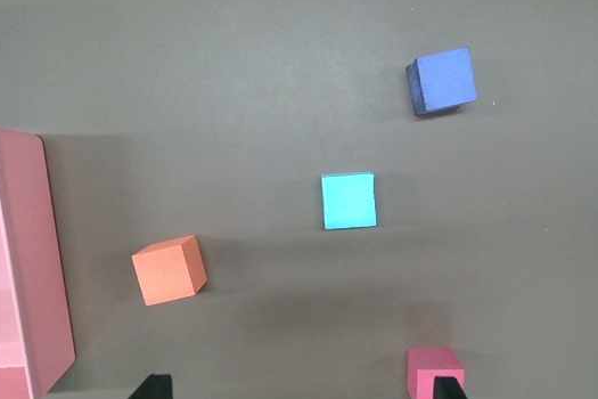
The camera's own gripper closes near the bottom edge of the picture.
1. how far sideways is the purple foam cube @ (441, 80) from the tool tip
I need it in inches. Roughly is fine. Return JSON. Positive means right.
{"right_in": 5}
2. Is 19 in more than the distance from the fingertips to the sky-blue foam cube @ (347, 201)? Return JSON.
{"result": true}
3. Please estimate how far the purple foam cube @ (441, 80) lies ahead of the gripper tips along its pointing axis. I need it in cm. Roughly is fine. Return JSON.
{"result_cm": 34}
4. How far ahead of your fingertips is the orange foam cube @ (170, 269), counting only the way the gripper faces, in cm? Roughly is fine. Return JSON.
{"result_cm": 34}
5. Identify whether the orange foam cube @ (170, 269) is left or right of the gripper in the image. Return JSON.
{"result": "left"}
